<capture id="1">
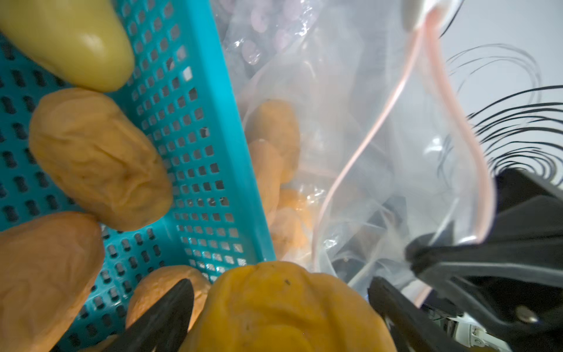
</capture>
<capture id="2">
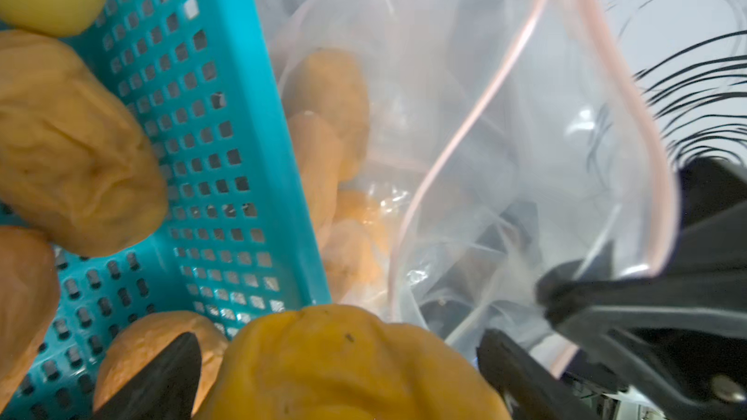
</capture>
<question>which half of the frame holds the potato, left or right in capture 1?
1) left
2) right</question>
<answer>1</answer>
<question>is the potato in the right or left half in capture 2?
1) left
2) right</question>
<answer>1</answer>
